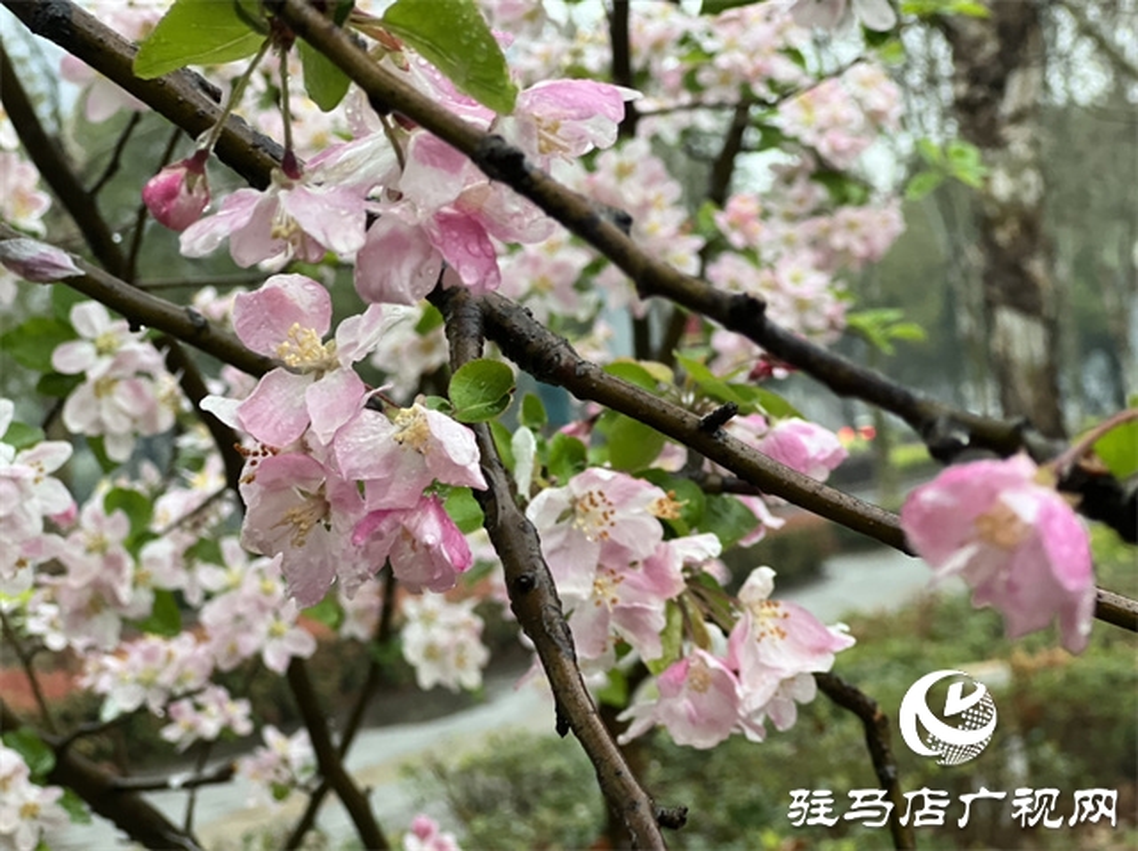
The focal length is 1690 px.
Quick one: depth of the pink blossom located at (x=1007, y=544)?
0.341 m.
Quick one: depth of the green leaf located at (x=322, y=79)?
0.425 m.
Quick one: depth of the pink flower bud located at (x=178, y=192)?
0.460 m.
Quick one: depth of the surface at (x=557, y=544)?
0.606 m.
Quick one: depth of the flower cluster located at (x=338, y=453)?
0.446 m.
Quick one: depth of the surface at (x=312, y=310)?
0.484 m.
